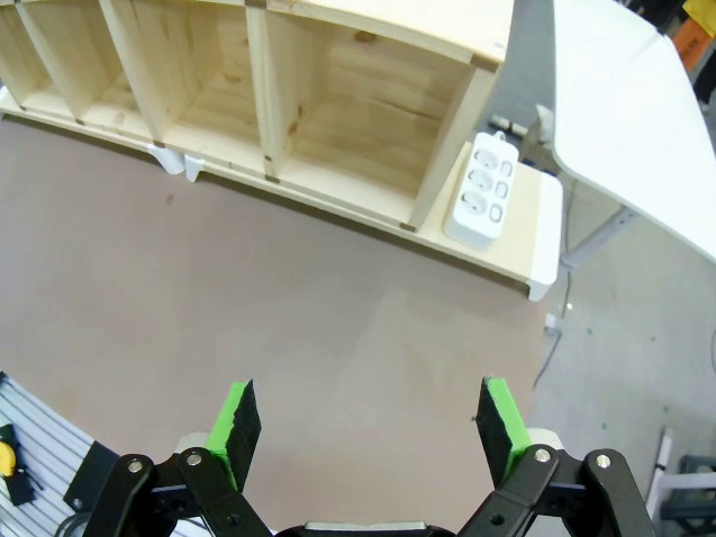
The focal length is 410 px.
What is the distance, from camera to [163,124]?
51.1 centimetres

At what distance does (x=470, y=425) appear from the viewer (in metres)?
0.49

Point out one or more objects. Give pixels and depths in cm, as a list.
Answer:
- white power strip [483,190]: 52.4 cm

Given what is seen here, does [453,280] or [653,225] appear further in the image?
[653,225]

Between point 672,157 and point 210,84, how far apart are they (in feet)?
3.51

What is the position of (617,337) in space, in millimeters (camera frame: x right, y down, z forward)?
(1195, 312, 1593)

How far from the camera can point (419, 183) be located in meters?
0.54

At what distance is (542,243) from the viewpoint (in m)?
0.55

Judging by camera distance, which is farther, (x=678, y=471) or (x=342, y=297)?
(x=678, y=471)

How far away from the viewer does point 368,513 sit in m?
0.43

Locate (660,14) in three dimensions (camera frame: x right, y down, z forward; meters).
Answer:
(2.452, -2.089, 2.149)

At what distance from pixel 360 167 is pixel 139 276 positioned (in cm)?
34.2

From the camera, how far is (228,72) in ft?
1.91

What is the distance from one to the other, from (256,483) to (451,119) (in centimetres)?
45.6

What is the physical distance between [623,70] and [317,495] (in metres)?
1.31

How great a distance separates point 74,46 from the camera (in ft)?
1.45

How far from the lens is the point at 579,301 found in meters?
1.64

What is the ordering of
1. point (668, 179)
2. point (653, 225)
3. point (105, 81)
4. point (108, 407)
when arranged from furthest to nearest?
point (653, 225), point (668, 179), point (105, 81), point (108, 407)
